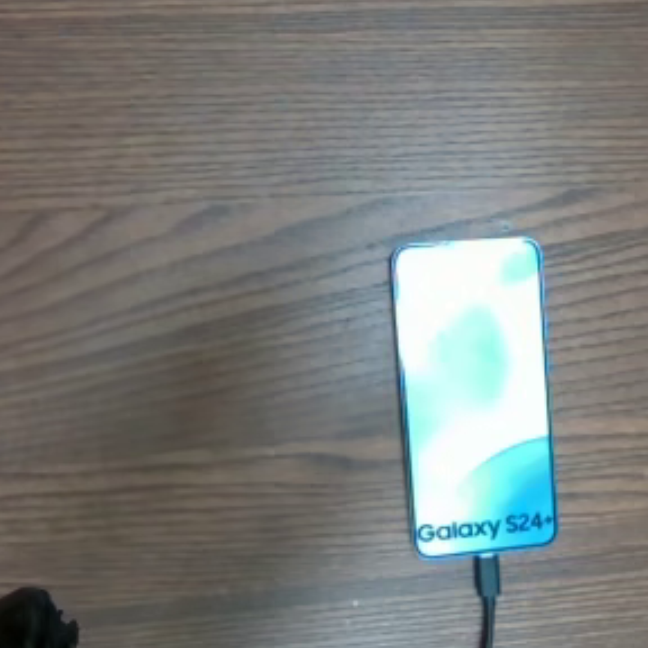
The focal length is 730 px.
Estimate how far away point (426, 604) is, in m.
0.38
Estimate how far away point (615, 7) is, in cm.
37.9
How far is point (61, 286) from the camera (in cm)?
34.7
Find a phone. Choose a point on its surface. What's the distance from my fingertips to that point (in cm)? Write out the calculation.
Where the fingertips would meet: pixel (413, 631), depth ≈ 9.5 cm
Phone: pixel (471, 329), depth ≈ 36.7 cm
Ahead = object depth − fingertip depth = 36.7 − 9.5 = 27.2 cm
Right of the fingertips ≈ 2.6 cm
Down from the fingertips ≈ -5.5 cm
Total distance = √(ahead² + right² + down²) = √(27.2² + 2.6² + (-5.5)²) = 27.9 cm
